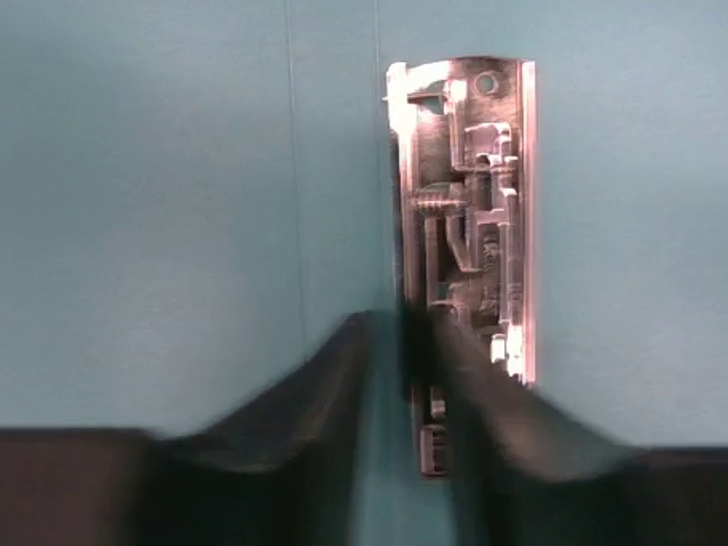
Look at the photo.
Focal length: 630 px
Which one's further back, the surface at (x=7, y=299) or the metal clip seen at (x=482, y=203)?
The surface at (x=7, y=299).
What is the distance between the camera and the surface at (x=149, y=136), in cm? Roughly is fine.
16 centimeters.
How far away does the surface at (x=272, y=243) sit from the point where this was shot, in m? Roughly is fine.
0.16 meters.
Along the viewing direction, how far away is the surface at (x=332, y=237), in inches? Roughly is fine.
6 inches.
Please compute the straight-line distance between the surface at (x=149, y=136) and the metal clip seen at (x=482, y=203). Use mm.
83 millimeters.
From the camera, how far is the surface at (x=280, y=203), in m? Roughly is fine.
0.16 meters.
